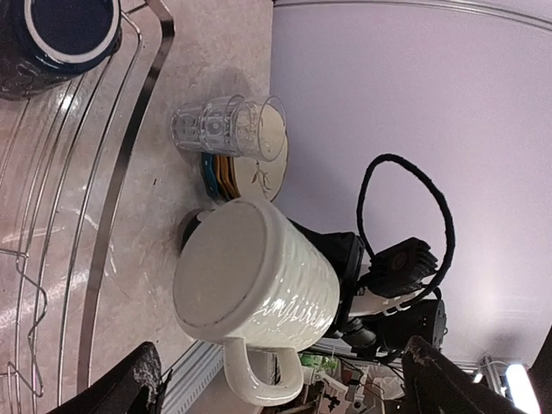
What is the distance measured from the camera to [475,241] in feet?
2.185

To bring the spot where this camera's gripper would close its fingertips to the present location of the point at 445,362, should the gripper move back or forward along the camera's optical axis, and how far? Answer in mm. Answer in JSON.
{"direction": "back", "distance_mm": 24}

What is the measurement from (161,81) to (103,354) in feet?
1.148

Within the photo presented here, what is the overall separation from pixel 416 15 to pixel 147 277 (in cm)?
80.3

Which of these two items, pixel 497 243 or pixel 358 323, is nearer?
pixel 358 323

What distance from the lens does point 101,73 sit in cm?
26.0

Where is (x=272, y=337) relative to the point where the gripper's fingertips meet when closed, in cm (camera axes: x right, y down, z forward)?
(-0.4, 2.6, 7.6)

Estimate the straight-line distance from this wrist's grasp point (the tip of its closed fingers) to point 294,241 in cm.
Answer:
8.0

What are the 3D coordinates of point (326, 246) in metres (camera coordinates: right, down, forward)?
(0.044, 0.034, 0.266)

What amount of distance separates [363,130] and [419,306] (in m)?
0.539

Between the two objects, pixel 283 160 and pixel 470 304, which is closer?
pixel 283 160

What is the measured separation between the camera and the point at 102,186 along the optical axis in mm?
290

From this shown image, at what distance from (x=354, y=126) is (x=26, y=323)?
736mm

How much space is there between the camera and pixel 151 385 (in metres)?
0.084

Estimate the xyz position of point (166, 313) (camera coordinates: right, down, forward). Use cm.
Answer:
(-16.6, 15.9, 42.2)

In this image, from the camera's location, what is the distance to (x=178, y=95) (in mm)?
390

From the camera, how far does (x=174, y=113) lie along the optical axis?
0.390 m

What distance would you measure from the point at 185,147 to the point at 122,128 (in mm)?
112

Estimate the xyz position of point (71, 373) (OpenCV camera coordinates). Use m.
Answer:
(-0.228, 0.184, 0.249)

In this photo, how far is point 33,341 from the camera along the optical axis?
0.680ft

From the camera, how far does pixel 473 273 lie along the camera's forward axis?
682 millimetres

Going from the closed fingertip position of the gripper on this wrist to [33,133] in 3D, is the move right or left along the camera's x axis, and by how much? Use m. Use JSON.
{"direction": "left", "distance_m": 0.214}

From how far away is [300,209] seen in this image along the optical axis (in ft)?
2.667

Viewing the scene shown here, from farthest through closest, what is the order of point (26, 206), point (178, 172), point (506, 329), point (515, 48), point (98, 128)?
point (506, 329)
point (515, 48)
point (178, 172)
point (98, 128)
point (26, 206)

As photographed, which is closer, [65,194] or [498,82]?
[65,194]

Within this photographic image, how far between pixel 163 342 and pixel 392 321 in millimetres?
336

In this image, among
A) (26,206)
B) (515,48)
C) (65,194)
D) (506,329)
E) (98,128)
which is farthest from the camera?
(506,329)
